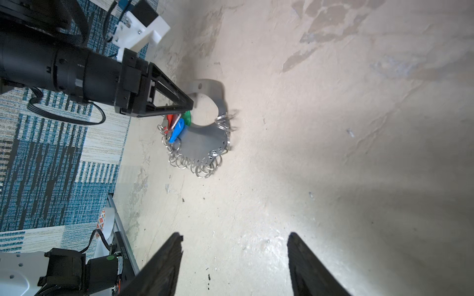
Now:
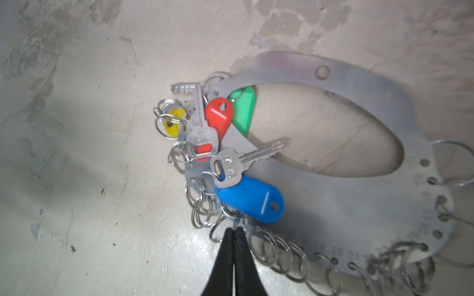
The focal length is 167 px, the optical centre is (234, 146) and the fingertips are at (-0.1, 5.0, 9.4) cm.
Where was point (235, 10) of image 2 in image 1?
[289, 19]
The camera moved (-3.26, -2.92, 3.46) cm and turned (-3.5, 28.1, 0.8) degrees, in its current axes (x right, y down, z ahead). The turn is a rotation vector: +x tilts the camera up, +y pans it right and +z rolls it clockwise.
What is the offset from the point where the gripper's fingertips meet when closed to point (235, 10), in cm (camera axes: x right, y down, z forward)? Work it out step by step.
Match in image 1: (289, 19)
Lens distortion: small
Corrected for the turn = (289, 19) rotated by (3.5, -28.1, -0.8) degrees = (204, 7)
Shift in x = 204 − 235 = -31 px
Pixels from centre = 204 − 234 = -30 px
Depth = (focal length × move right − pixels from centre × move ahead) / shift = (167 × (-3.26) − (-30) × 3.46) / (-31) = (-544.42 − (-103.8)) / (-31) = -440.62 / (-31) = 14.2 cm
Right of the camera ≈ 0.1 cm
Down from the camera ≈ -10.8 cm
Offset = (right, down, depth) − fingertips = (0.1, -10.8, 14.2) − (-0.1, 5.0, 9.4) = (0.2, -15.8, 4.8) cm
Would the fingertips close on that exact spot? no
